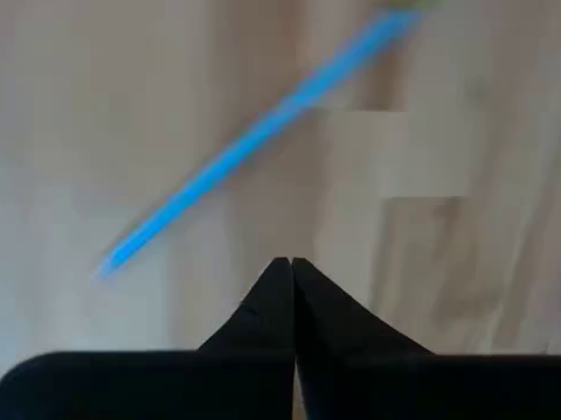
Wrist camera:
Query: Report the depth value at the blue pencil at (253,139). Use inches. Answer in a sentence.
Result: From where the picture was taken, the blue pencil at (253,139) is about 7in away.
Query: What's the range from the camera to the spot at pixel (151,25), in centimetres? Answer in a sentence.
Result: The spot at pixel (151,25) has a depth from the camera of 14cm.
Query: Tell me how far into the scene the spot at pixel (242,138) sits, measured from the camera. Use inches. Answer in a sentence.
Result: The distance from the camera to the spot at pixel (242,138) is 7in.
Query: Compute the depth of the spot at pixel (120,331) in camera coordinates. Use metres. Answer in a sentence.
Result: The spot at pixel (120,331) appears at a camera distance of 0.18m.
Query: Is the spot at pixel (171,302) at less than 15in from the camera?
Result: yes
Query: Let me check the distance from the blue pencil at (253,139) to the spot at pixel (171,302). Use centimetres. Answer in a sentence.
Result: The real-world distance between the blue pencil at (253,139) and the spot at pixel (171,302) is approximately 9cm.
